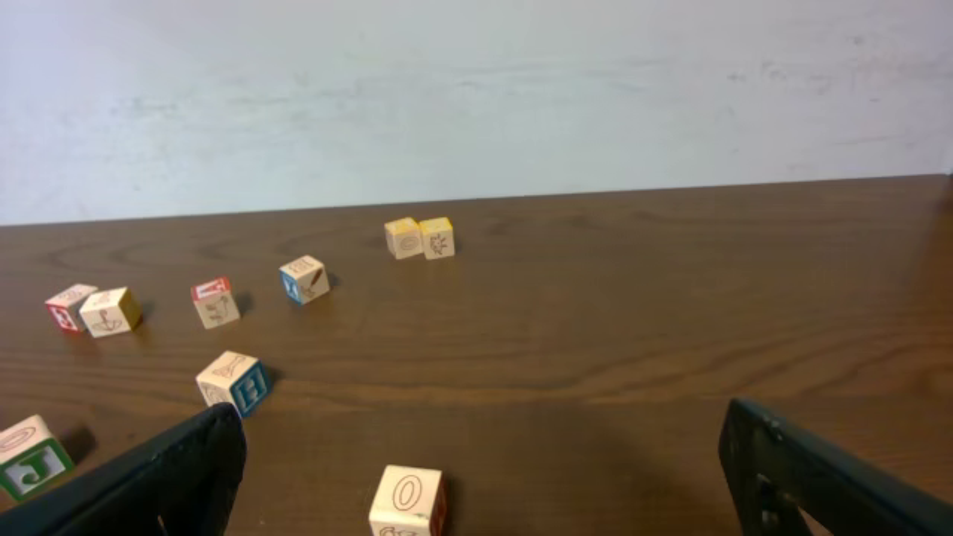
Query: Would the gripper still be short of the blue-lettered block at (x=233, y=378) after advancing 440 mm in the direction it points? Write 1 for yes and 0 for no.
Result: 0
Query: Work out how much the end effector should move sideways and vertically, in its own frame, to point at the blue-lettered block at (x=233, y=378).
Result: 158 mm left / 127 mm down
